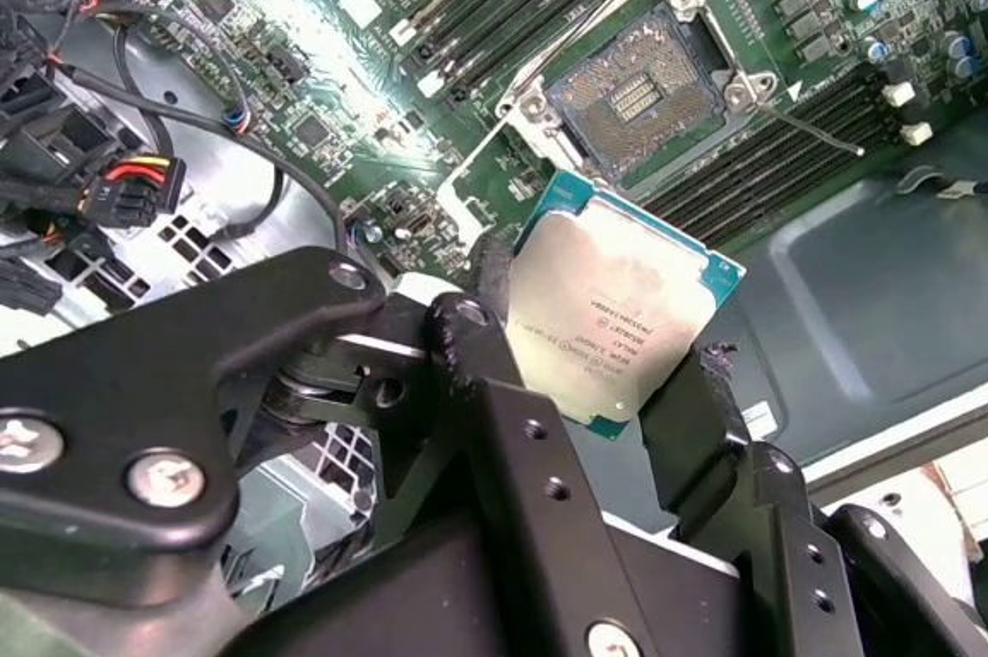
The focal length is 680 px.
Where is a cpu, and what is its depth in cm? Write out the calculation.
Position in the image: (620, 317)
Edge pixels: (512, 258), (682, 358)
Apparent size = √((682 − 512)² + (358 − 258)²) = 197 px
Real size ≈ 4.2 cm
Distance from the camera = focal length × real size / apparent size = 680 × 4.2 / 197 = 14.5 cm
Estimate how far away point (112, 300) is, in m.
0.270
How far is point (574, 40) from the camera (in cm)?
26.9
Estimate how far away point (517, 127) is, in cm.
28.0
